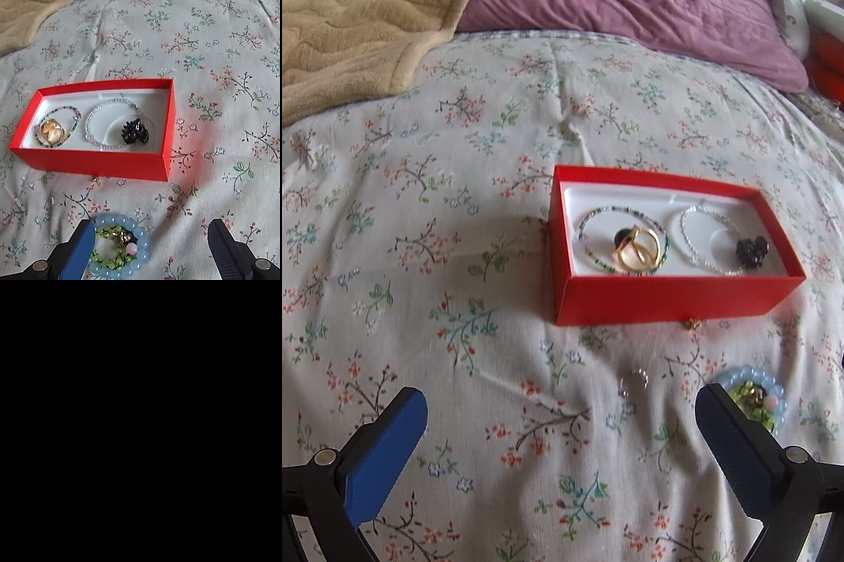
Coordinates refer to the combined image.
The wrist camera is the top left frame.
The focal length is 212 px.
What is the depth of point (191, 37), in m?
0.30
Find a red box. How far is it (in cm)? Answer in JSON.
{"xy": [94, 162], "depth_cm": 20.1}
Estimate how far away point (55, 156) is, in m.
0.20
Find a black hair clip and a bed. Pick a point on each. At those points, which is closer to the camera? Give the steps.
Black hair clip: at (134, 133), depth ≈ 19.4 cm
Bed: at (279, 109), depth ≈ 22.6 cm
Comparison: 19.4 < 22.6
Answer: black hair clip
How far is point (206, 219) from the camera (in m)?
0.19
